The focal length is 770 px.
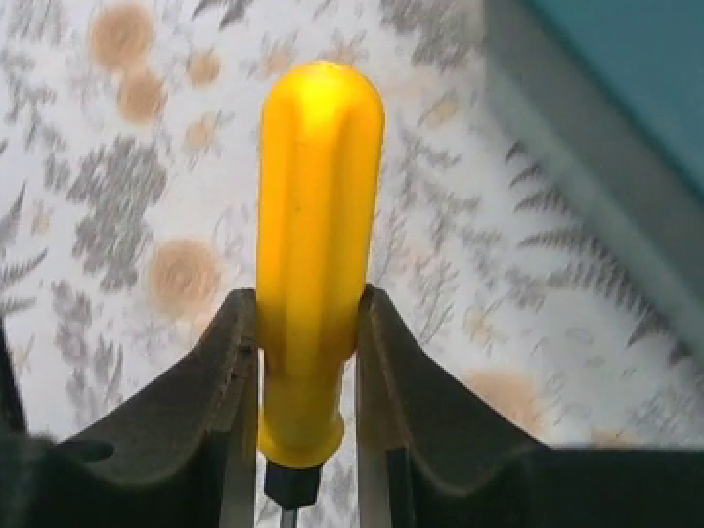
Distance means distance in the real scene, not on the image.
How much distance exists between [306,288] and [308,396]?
24 millimetres

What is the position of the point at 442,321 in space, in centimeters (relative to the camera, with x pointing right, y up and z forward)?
(4.4, -2.8, 38.0)

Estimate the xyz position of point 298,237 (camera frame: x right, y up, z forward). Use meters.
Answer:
(-0.009, 0.004, 0.122)

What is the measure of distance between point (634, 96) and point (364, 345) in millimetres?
139

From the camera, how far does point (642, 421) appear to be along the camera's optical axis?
14.14 inches

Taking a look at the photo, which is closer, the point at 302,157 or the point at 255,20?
the point at 302,157

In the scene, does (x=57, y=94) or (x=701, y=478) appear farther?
(x=57, y=94)

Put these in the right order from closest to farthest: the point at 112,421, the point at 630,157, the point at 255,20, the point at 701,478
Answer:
1. the point at 701,478
2. the point at 112,421
3. the point at 630,157
4. the point at 255,20

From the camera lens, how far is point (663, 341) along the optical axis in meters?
0.36

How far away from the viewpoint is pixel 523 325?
1.223 feet

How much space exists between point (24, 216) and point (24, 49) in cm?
10.1

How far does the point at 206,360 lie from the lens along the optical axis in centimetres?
10.5

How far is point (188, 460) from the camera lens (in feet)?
0.23

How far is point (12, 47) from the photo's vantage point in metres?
0.44

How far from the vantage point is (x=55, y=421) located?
0.41 metres

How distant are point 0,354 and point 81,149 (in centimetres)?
12.2

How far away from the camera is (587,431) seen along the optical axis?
363 mm

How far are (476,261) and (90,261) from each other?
20.8 cm

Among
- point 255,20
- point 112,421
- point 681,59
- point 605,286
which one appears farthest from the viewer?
point 255,20

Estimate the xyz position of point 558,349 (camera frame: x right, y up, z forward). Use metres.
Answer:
(0.097, -0.039, 0.369)

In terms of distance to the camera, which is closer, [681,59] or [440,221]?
[681,59]

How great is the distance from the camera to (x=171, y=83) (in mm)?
421

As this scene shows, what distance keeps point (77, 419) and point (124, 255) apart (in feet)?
0.30
